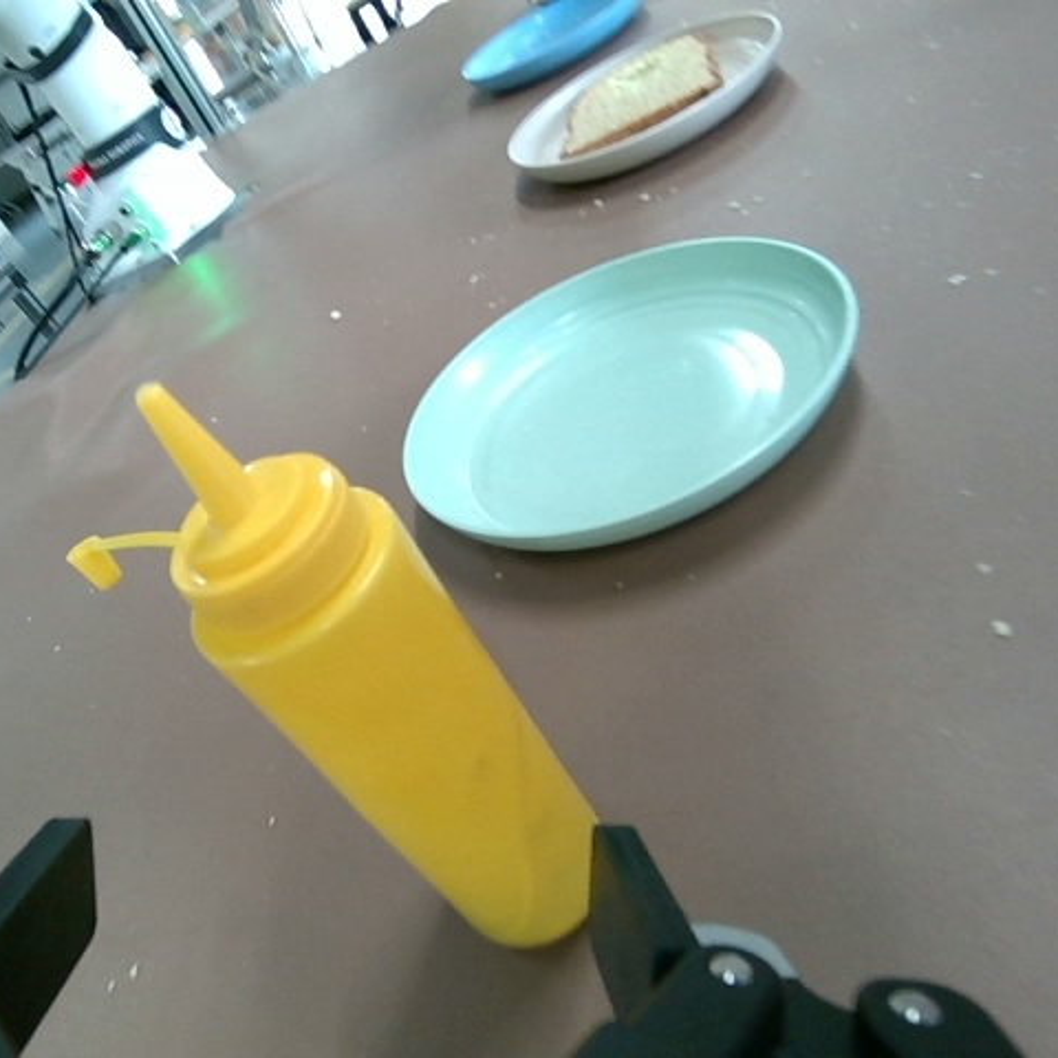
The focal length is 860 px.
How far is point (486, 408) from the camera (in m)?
0.43
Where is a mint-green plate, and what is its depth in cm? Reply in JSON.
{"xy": [646, 386], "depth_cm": 38.7}
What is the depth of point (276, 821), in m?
0.32
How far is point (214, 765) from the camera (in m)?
0.35
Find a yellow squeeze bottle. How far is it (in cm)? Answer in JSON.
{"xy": [358, 662], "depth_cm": 16.4}
